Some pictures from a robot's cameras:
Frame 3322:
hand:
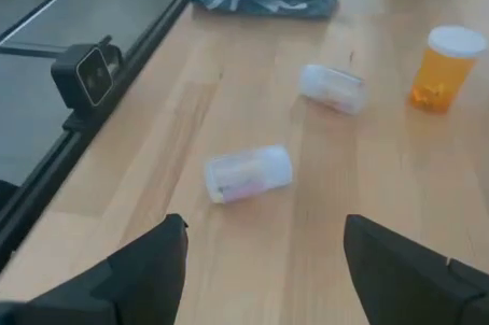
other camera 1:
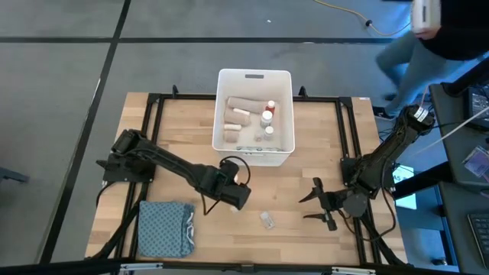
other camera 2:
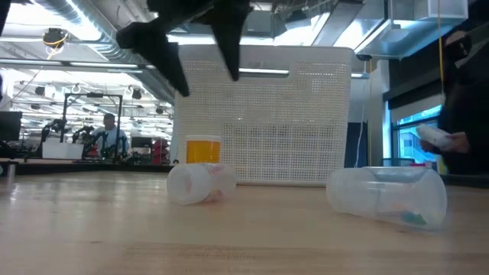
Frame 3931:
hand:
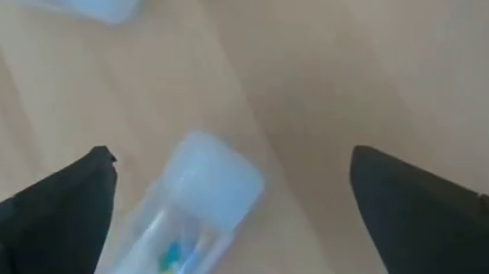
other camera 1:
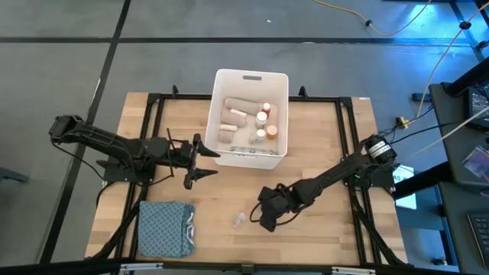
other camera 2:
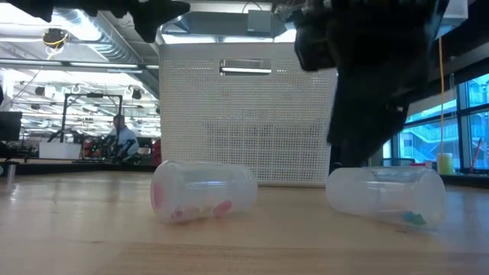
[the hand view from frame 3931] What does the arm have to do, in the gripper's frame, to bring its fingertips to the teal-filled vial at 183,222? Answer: left: 1.8 cm, down: 2.4 cm and forward: 0.7 cm
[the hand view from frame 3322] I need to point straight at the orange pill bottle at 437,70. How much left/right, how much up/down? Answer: right: 15.8 cm and up: 3.5 cm
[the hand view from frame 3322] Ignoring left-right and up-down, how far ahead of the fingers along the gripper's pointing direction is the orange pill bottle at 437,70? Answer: roughly 21.5 cm
